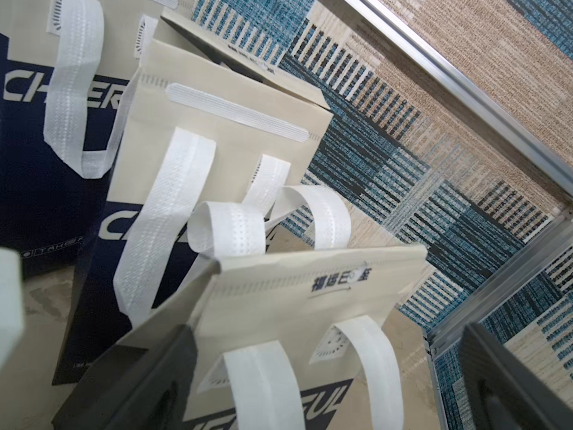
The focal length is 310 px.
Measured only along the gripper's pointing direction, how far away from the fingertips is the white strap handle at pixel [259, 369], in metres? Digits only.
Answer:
0.017
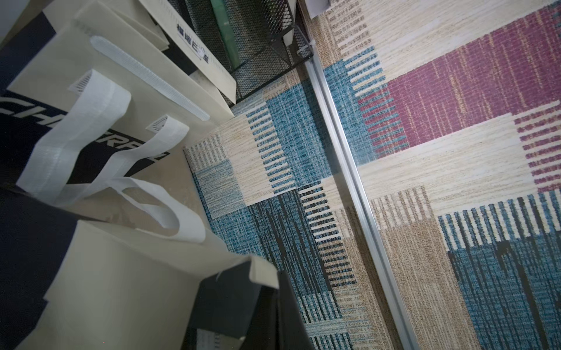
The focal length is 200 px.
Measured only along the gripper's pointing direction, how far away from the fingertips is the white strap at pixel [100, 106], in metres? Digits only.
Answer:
0.073
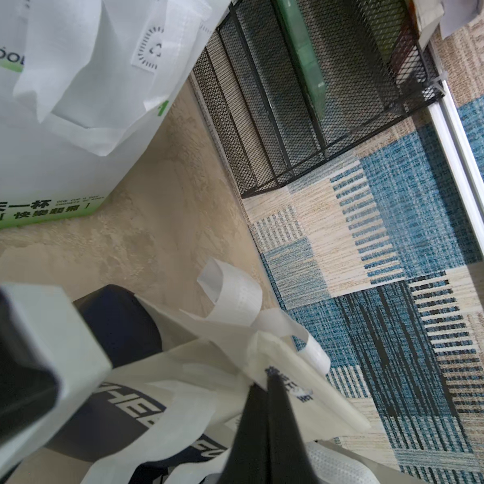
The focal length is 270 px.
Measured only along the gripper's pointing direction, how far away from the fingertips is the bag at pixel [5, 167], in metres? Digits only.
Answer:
0.128
